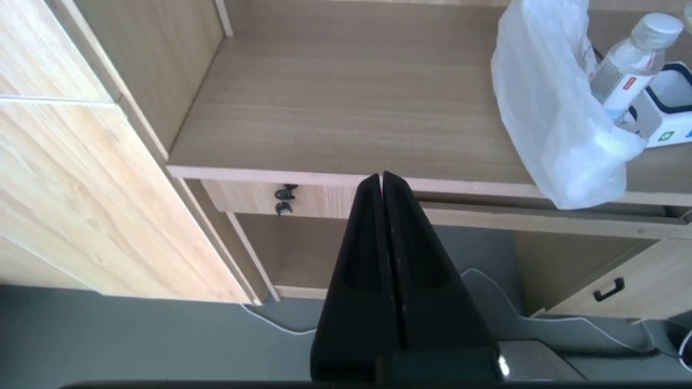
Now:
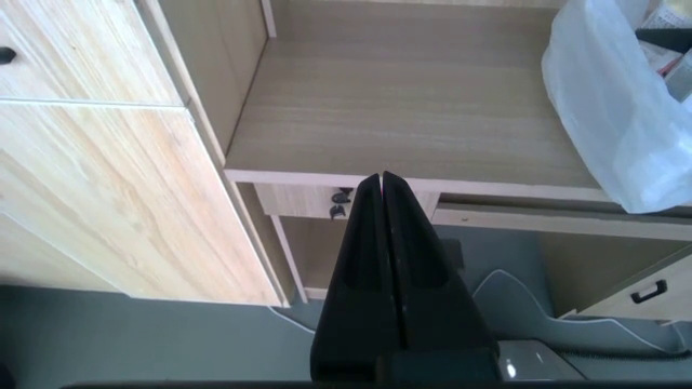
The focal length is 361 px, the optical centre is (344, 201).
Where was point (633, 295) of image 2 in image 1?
[594, 293]
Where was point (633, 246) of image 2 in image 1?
[593, 244]
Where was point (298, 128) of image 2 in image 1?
[244, 124]
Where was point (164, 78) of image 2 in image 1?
[89, 73]
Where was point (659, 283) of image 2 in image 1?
[617, 281]
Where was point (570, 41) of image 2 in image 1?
[511, 39]
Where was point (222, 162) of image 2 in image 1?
[164, 158]
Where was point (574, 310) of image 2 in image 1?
[543, 309]
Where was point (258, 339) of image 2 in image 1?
[230, 337]
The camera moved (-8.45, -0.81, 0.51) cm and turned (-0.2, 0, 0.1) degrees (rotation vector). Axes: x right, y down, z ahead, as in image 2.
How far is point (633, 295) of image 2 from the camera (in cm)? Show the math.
Same point in image 1: (594, 293)
Lens distortion: small
Corrected for the turn = (594, 293) rotated by (0.2, 0, -0.1) degrees = (594, 291)
Shift in x = 594 − 633 = -39 px
Pixels from centre = 594 − 344 = 250 px
Depth = (focal length × move right − pixels from centre × move ahead) ÷ shift = (361 × (-8.45) − 250 × 0.51) ÷ (-39) = (-3050.45 − 127.5) ÷ (-39) = -3177.95 ÷ (-39) = 81.5 cm
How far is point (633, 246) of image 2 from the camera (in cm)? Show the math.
Same point in image 1: (593, 244)
Lens distortion: small
Corrected for the turn = (593, 244) rotated by (0.2, 0, -0.1) degrees = (593, 242)
Shift in x = 593 − 633 = -40 px
Pixels from centre = 593 − 344 = 249 px
Depth = (focal length × move right − pixels from centre × move ahead) ÷ shift = (361 × (-8.45) − 249 × 0.51) ÷ (-40) = (-3050.45 − 126.99) ÷ (-40) = -3177.44 ÷ (-40) = 79.4 cm
